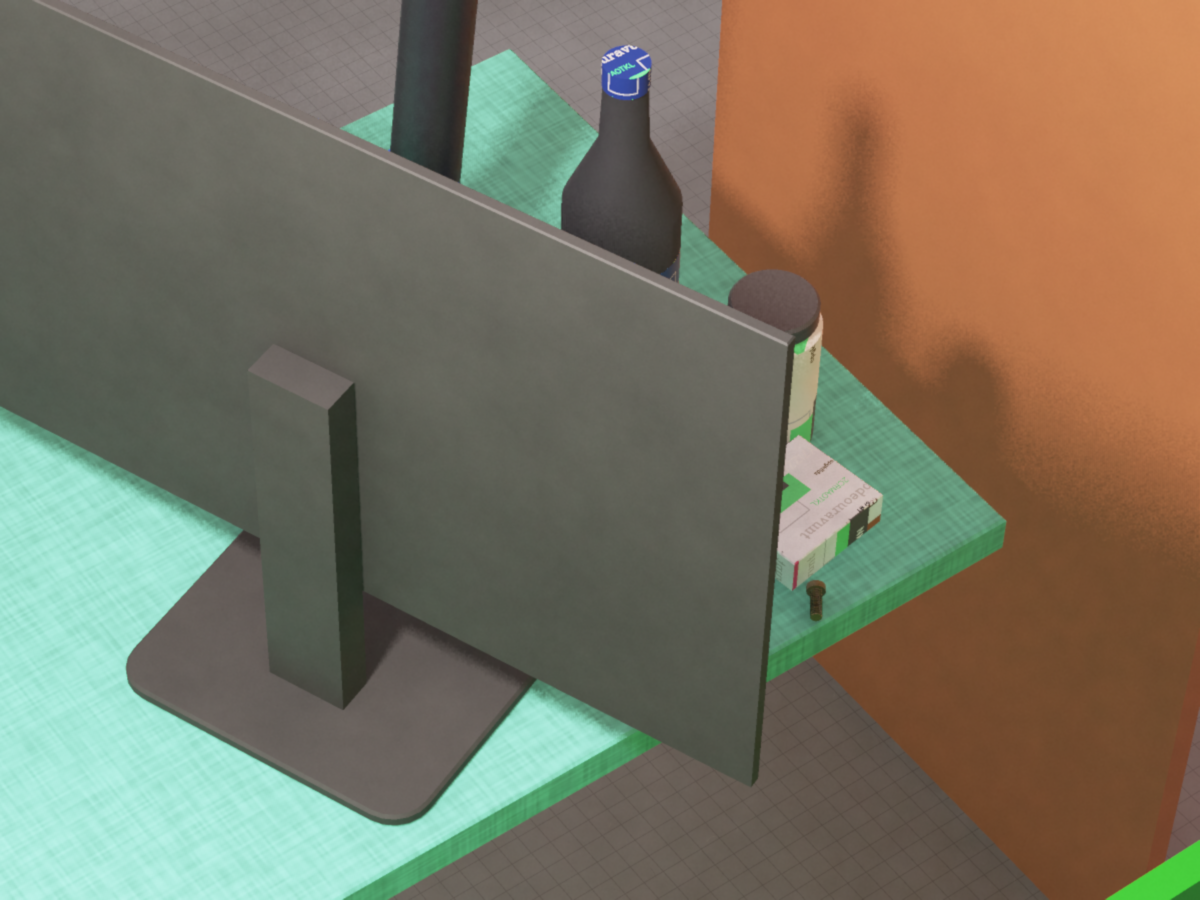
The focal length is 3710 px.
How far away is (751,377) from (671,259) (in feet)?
1.48

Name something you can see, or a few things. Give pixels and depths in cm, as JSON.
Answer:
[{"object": "monitor", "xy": [383, 426], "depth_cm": 208.9}]

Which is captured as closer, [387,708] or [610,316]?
[610,316]

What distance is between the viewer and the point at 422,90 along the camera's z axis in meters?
2.28

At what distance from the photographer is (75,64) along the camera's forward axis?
2028 millimetres

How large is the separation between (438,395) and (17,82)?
0.970 feet

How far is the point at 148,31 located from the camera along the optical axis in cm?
371.1

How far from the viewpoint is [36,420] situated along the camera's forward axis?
7.523ft

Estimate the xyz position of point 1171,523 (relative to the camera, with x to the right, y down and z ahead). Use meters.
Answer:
(0.404, 0.052, 2.618)

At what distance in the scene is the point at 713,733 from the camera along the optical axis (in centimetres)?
210.5

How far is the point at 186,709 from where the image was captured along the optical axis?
7.410ft

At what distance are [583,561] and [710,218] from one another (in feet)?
3.16

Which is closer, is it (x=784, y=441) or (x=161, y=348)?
(x=784, y=441)

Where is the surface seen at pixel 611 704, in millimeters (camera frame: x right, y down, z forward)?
(7, 147, 2143)

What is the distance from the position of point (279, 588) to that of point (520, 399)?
0.915 ft

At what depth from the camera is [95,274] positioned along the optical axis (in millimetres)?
2151

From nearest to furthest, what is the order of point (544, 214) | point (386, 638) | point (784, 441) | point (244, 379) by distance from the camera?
point (784, 441), point (244, 379), point (386, 638), point (544, 214)

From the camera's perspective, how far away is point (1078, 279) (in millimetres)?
2580
